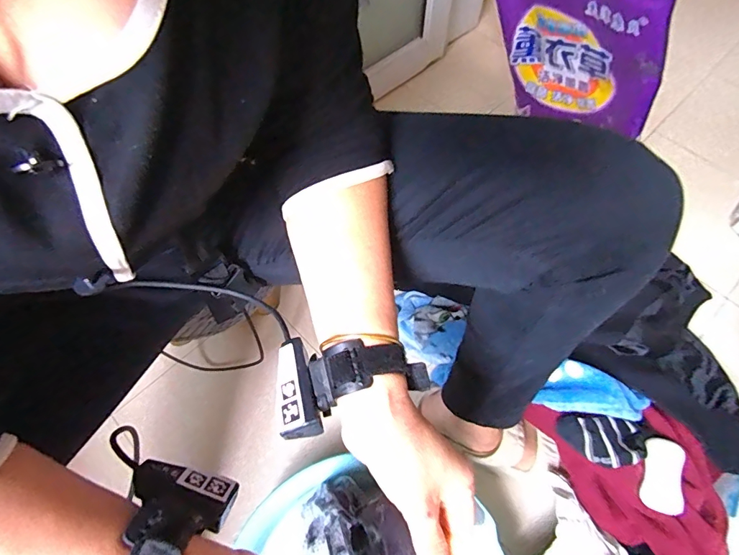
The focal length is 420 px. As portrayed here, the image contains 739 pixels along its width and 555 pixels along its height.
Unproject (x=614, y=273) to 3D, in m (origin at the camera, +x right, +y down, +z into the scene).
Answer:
(0.168, -0.003, 0.291)

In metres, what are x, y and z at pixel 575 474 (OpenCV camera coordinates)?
(0.258, 0.247, 0.532)

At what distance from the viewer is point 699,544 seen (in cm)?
46.2

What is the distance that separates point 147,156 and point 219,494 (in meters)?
0.230

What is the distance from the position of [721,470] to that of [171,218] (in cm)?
71.8

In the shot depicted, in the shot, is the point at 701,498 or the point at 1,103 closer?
the point at 1,103

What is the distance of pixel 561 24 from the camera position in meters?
0.653

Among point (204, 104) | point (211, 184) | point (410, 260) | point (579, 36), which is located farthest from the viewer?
point (579, 36)

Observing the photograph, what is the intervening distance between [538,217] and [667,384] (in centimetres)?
46.5

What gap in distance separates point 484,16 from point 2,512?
1.262 m

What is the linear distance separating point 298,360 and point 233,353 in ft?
1.361

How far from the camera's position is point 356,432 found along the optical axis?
0.975ft

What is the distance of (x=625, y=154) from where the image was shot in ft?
0.939

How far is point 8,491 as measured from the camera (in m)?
0.227

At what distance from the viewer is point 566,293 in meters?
0.308

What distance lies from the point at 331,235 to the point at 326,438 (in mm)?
423

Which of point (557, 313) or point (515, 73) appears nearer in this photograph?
point (557, 313)

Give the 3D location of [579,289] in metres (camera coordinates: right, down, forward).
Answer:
(0.150, 0.008, 0.304)

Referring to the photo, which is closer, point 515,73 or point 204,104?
point 204,104

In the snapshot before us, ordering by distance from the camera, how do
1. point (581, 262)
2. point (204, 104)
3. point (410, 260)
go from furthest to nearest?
point (410, 260)
point (581, 262)
point (204, 104)

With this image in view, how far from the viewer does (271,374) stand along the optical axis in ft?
2.201

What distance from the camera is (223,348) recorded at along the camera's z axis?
0.689 meters

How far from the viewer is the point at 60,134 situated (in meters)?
0.179
